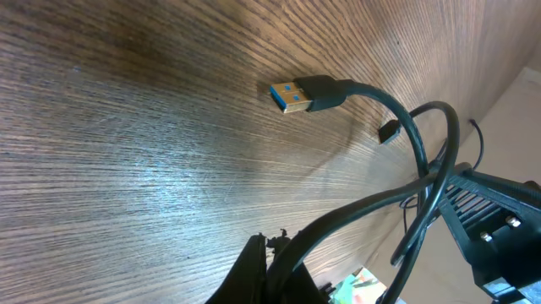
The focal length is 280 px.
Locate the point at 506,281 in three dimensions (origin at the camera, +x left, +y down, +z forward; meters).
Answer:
(-0.160, 0.087, 0.184)

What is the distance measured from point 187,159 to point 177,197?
0.85 inches

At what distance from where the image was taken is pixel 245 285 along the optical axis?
0.061 m

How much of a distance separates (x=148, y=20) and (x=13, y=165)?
0.056 metres

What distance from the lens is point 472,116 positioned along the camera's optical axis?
2.097 ft

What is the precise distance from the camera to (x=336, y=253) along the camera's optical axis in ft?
1.580

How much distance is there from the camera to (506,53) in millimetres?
470

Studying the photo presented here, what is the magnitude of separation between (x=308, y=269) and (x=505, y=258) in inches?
10.04

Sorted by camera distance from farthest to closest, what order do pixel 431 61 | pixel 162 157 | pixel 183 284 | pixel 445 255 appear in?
pixel 445 255 → pixel 431 61 → pixel 183 284 → pixel 162 157

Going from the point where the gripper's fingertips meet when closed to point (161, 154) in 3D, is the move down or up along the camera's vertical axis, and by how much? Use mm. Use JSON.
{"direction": "up", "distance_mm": 33}

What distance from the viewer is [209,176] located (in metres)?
0.134

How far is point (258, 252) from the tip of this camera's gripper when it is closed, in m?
0.018

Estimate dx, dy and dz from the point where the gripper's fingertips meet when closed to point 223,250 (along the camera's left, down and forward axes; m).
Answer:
(0.032, 0.033, 0.093)

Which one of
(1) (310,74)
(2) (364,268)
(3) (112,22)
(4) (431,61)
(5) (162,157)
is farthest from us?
(2) (364,268)

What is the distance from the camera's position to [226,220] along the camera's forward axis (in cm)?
16.8

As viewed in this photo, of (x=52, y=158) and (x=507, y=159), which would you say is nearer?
(x=52, y=158)

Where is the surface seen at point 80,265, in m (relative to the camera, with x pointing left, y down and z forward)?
(0.079, 0.047, 0.112)

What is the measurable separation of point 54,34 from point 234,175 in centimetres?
9.7

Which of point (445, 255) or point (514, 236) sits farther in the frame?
point (445, 255)

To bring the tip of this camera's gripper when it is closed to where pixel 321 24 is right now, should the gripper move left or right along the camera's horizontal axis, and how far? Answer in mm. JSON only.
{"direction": "right", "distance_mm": 24}

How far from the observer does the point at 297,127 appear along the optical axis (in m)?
0.162

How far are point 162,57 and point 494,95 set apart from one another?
0.846 meters

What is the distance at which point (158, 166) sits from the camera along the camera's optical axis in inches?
4.33

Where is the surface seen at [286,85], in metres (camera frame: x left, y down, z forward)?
(-0.007, -0.031, 0.128)

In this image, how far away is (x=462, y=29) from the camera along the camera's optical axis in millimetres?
256

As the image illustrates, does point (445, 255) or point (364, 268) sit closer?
point (445, 255)

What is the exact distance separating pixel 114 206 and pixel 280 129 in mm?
87
